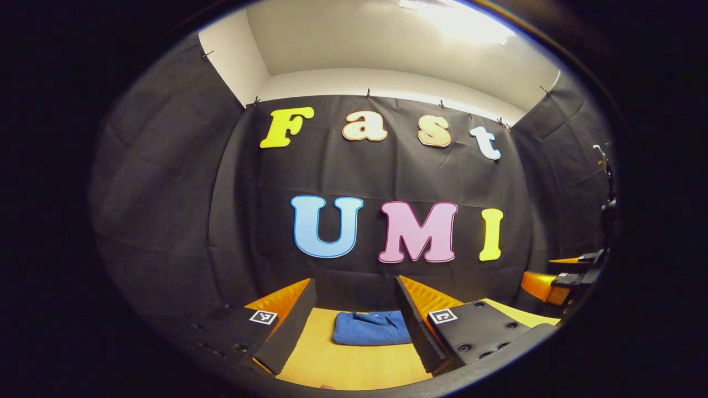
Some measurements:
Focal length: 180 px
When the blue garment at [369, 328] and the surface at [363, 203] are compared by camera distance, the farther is the surface at [363, 203].
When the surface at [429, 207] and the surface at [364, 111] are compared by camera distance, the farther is the surface at [364, 111].
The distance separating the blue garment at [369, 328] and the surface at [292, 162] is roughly 0.91 m.
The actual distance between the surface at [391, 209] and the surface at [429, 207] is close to 0.18 m.
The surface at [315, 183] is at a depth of 0.81 m.
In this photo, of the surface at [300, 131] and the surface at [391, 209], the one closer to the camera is the surface at [391, 209].
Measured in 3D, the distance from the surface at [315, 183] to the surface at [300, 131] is 0.36 m.
